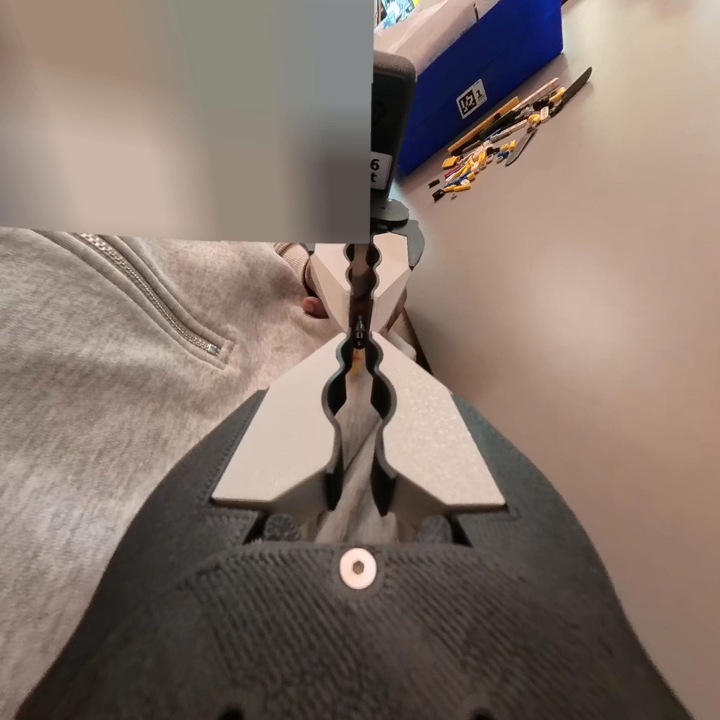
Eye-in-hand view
point <102, 324> distance from lens = 14.4 cm
point <682, 306> camera depth = 15.7 cm
larger camera distance the blue plastic bin at <483, 81> or point <695, 212> = the blue plastic bin at <483, 81>
far object point <204, 578> vs point <371, 380> = point <371, 380>
distance between point <371, 380> and the blue plastic bin at <483, 81> = 51.9 cm
lens-to-point <595, 265> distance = 20.1 cm
camera range to point <485, 391> = 19.6 cm
